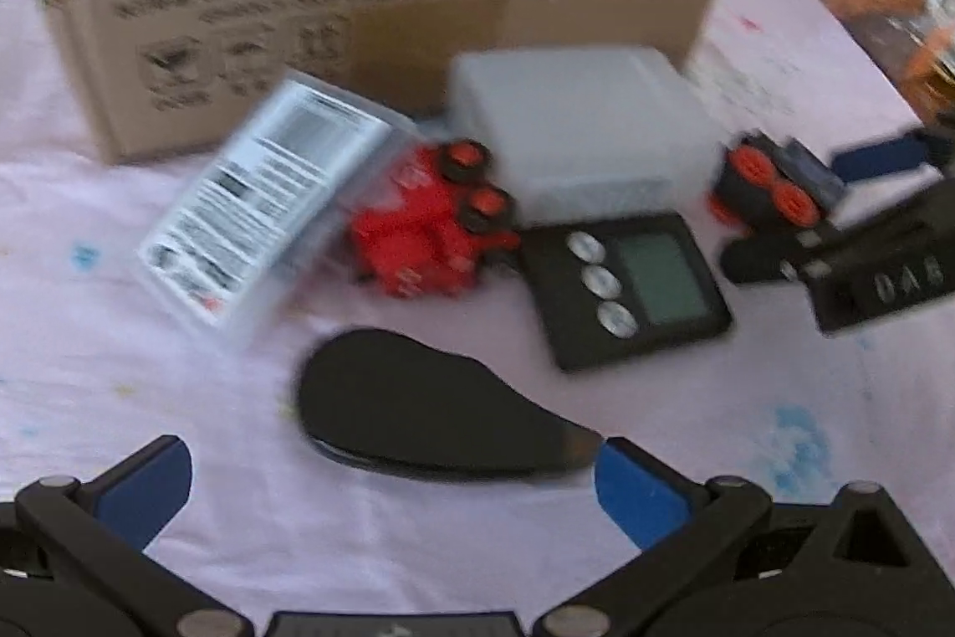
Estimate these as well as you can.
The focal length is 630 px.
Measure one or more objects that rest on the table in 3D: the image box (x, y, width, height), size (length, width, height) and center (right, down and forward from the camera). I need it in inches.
- red toy: [350, 140, 170, 158]; [1.8, 1.6, 1.1]; [-0.6, -1.0, 7.5] in

